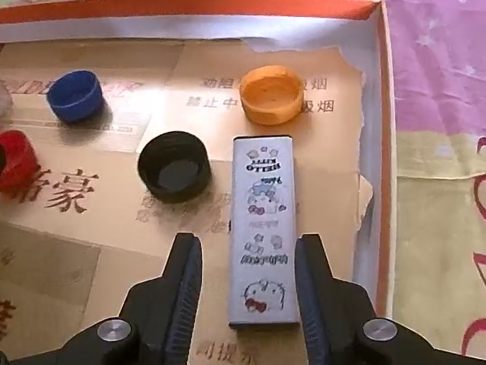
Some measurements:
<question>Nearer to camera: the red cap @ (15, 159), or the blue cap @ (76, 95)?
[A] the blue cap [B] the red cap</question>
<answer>[B]</answer>
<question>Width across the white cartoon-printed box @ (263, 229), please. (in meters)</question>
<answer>0.024 m</answer>
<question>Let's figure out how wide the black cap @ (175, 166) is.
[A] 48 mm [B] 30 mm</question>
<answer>[B]</answer>
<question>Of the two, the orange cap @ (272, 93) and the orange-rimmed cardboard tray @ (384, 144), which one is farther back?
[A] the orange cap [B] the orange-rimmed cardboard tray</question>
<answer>[A]</answer>
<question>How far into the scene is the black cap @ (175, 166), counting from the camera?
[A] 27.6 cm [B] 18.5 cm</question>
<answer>[B]</answer>
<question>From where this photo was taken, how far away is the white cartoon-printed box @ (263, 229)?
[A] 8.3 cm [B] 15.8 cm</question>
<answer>[B]</answer>
